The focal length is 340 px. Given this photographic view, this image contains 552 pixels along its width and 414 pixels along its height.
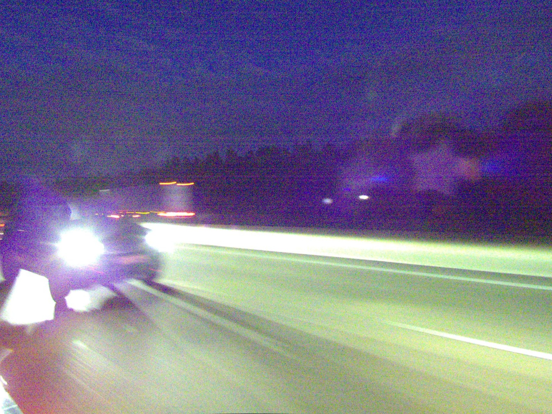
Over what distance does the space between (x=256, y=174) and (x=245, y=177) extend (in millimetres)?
1992

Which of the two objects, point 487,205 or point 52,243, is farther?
point 487,205

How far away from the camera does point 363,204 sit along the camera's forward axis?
36.1 m

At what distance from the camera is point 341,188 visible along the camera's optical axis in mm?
38763

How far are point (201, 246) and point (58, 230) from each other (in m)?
5.44

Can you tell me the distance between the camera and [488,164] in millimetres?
32099

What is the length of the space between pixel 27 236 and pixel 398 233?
9398 mm

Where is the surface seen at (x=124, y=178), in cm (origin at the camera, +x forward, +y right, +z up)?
(7456, -3363, 604)

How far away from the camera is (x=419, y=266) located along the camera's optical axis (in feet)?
27.7

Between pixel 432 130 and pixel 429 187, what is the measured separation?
10.5 m

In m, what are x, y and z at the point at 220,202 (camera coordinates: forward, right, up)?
(49.05, -8.04, 0.64)

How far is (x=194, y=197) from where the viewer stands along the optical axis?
35097mm

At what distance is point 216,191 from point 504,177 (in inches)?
1330

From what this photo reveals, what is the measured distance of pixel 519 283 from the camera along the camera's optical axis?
662 cm

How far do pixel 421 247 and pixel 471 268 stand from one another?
4.00 feet

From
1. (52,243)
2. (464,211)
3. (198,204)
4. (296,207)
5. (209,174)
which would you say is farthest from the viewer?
(209,174)

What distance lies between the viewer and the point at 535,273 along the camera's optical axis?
7.43 metres

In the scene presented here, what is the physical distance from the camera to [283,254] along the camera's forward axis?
1100 centimetres

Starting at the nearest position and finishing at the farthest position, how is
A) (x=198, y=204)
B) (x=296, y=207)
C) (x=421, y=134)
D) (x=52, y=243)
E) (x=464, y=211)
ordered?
(x=52, y=243) < (x=464, y=211) < (x=198, y=204) < (x=296, y=207) < (x=421, y=134)

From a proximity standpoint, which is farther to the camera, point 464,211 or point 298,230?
point 464,211

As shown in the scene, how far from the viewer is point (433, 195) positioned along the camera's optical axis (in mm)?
34485

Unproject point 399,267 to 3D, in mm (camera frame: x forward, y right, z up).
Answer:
(8417, 2933, -1408)

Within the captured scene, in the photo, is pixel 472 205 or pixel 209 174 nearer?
pixel 472 205
